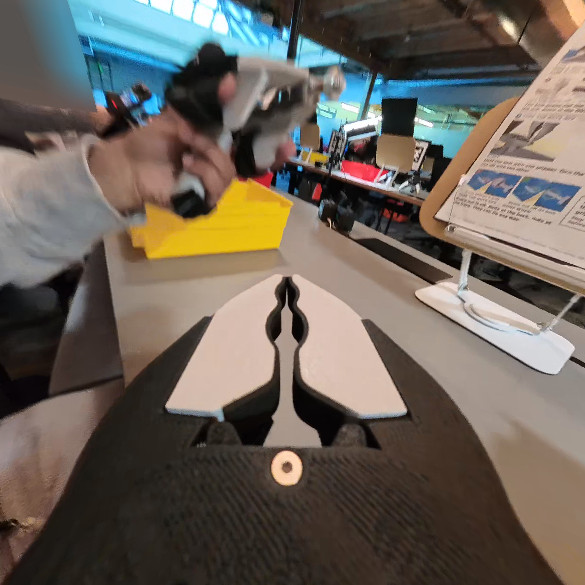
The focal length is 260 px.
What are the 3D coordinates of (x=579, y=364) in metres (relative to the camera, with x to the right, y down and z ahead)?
(0.446, 0.112, 0.407)

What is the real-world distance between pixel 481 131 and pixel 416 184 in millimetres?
1896

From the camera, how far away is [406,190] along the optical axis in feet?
6.960

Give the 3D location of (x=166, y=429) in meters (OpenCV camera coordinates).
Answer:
(-0.030, 0.032, 0.060)

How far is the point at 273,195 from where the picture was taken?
570 millimetres

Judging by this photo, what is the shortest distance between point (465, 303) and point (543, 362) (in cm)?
14.4

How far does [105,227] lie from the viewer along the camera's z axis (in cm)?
25.2

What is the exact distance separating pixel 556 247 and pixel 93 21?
7370 millimetres

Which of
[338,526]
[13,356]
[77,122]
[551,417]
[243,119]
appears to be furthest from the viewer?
[13,356]

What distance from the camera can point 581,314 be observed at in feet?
8.020

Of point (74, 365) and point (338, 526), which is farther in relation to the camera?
point (74, 365)

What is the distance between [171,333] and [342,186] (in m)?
2.380

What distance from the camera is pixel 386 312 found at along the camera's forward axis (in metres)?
0.431

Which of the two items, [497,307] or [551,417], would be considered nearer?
[551,417]

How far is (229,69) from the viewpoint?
0.648ft

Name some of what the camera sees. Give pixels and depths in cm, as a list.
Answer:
- yellow bin (221,228): 46.8 cm
- instruction board (527,172): 36.7 cm
- pale sleeve (33,205): 22.5 cm
- bolt (333,81): 18.6 cm
- table (363,284): 50.9 cm
- white stand (498,326): 44.2 cm

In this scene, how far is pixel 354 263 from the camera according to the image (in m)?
0.593

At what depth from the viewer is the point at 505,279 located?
7.098 ft
